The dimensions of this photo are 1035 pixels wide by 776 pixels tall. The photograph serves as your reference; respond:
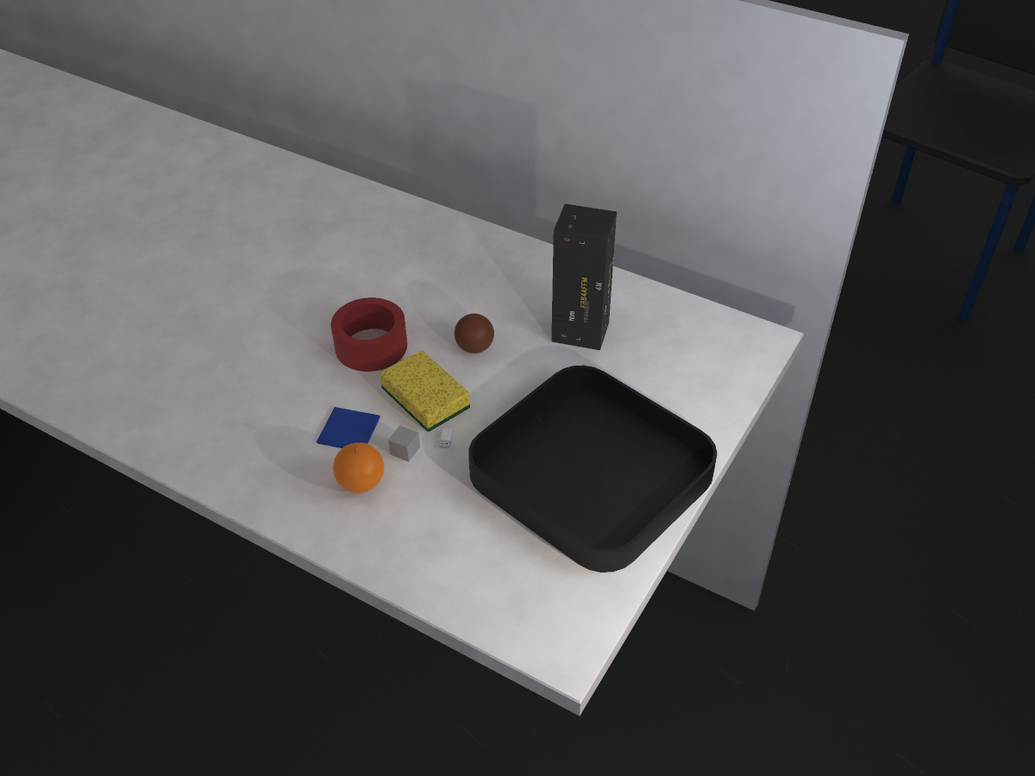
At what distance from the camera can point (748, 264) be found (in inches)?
67.29

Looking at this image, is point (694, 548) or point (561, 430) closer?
point (561, 430)

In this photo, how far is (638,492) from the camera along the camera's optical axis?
1.363m

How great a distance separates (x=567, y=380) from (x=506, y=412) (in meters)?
0.116

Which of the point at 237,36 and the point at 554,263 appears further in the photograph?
the point at 237,36

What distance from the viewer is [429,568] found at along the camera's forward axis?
4.224ft

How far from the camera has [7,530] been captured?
2.433m

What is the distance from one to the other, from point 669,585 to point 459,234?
0.973 metres

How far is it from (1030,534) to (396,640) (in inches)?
55.53

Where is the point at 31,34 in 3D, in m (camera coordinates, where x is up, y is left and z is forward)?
(0.760, 1.044, 2.327)

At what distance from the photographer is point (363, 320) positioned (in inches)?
61.95

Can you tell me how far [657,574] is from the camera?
1280mm

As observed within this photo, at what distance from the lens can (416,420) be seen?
4.772ft

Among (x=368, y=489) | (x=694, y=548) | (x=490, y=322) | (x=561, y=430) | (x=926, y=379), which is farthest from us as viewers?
(x=926, y=379)

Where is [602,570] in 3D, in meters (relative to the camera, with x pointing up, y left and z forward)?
(-0.215, -0.100, 1.278)

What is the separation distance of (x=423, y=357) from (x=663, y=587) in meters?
1.034

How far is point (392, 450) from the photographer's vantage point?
1407 millimetres
